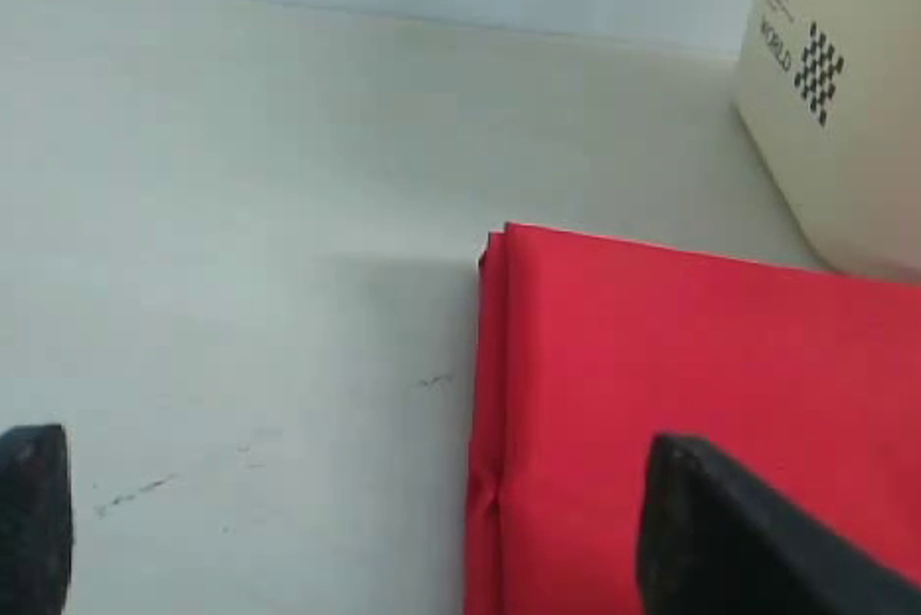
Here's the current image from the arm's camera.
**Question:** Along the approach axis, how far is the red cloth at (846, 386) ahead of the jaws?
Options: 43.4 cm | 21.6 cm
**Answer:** 21.6 cm

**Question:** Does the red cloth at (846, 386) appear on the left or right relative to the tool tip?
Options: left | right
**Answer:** right

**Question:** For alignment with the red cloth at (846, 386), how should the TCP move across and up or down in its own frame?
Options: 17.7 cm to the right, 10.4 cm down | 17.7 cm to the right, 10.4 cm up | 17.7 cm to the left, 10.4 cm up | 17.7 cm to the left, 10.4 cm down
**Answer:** 17.7 cm to the right, 10.4 cm down

